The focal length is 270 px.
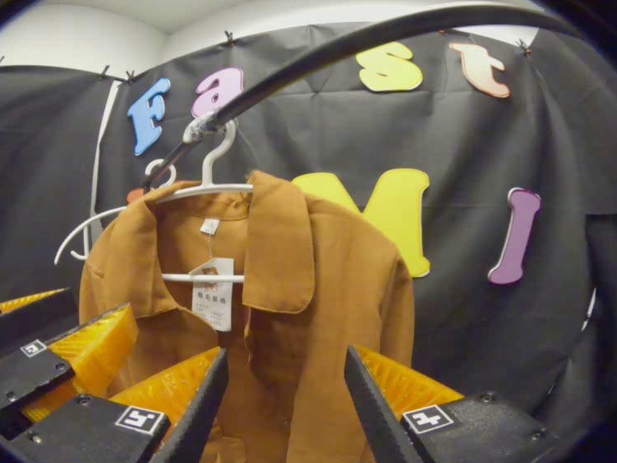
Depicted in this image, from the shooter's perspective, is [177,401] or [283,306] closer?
[177,401]

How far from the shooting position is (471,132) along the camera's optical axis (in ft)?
1.916

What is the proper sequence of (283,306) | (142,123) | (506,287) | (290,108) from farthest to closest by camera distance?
(142,123)
(290,108)
(506,287)
(283,306)

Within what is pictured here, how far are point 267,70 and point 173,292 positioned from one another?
85.3 centimetres

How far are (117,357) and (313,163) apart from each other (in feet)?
2.176

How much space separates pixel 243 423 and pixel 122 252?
31.9cm

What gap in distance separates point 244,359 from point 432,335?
1.821 ft

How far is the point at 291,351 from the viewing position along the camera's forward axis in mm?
237

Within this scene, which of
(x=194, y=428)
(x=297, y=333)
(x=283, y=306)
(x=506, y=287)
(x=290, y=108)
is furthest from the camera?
(x=290, y=108)

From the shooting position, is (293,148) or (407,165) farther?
(293,148)

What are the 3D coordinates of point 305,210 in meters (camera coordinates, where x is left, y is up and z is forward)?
(0.003, 0.020, 0.222)

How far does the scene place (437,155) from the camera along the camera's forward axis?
60.9 cm

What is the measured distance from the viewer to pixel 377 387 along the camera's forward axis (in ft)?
0.292

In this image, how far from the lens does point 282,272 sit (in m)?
0.208

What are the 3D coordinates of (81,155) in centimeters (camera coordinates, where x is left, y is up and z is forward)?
(92.3, 38.9, 74.2)

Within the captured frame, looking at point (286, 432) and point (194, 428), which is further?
point (286, 432)

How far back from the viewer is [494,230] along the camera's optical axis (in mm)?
554

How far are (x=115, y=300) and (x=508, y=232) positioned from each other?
0.797 meters

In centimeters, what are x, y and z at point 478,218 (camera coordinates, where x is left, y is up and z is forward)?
(-43.4, 4.5, 56.9)

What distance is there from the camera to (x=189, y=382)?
0.292ft

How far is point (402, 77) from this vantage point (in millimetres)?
645

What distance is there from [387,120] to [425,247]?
39.9 cm

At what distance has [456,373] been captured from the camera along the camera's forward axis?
58.6 cm
